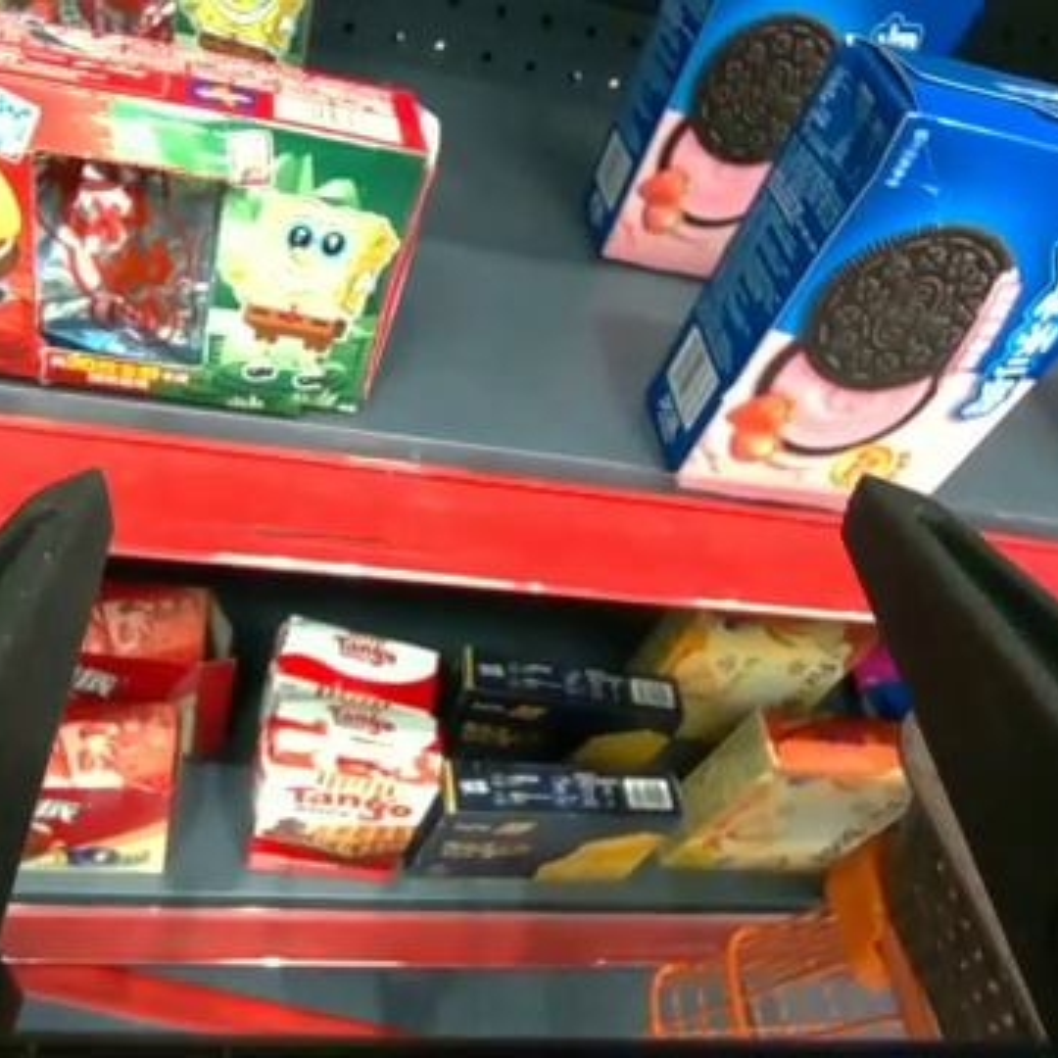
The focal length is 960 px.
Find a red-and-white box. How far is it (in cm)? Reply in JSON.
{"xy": [351, 724], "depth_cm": 55.7}
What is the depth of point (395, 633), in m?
0.735
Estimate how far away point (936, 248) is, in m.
0.274
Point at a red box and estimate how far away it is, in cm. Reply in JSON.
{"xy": [157, 648], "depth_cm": 58.6}
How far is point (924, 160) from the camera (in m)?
0.253
